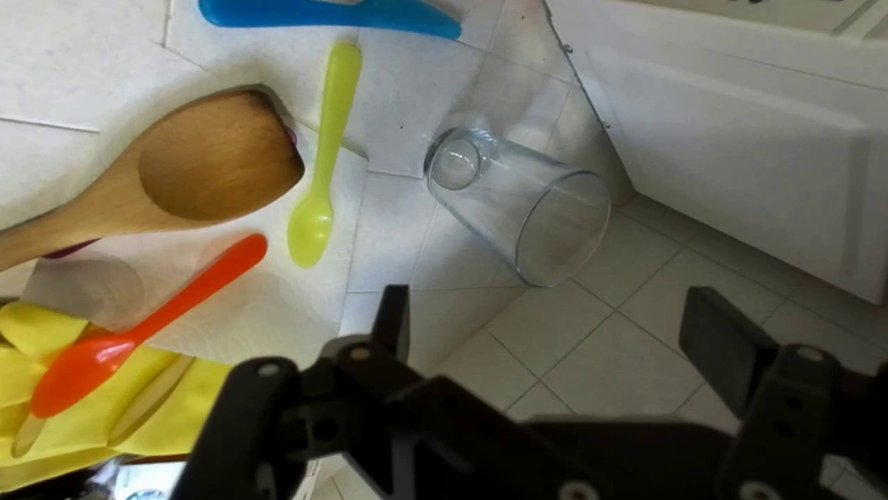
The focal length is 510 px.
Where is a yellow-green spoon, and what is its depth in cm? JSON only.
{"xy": [309, 226], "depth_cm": 36.4}
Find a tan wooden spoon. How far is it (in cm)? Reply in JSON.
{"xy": [211, 164], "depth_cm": 29.8}
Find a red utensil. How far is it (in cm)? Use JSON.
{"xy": [91, 360], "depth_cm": 28.3}
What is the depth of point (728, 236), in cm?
53.1
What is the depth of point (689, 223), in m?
0.558
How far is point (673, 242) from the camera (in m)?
0.549
